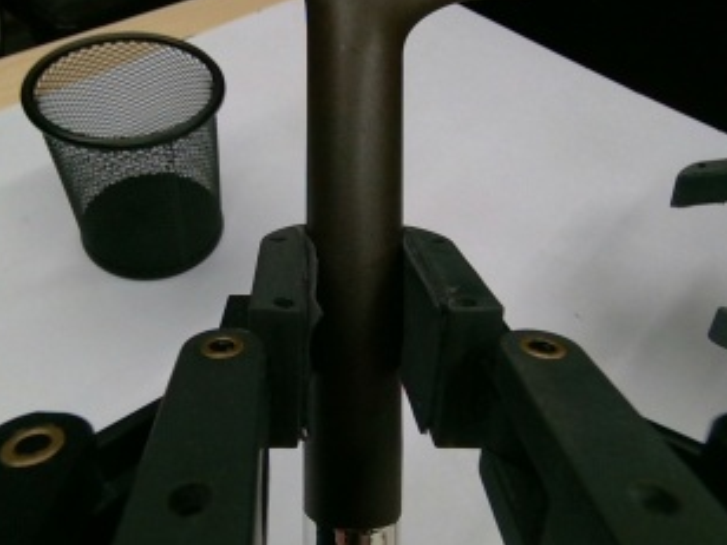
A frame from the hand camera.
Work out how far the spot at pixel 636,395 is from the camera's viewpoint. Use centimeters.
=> Somewhere near 28.8 centimeters.
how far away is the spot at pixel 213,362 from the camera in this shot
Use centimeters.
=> 6.6 centimeters.
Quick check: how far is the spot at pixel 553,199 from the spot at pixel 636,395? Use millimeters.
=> Roughly 149 millimeters.
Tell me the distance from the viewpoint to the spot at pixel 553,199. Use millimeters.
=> About 378 millimeters from the camera.
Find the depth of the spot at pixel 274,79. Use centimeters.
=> Somewhere near 41.5 centimeters.
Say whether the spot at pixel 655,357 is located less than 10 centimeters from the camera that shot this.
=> No
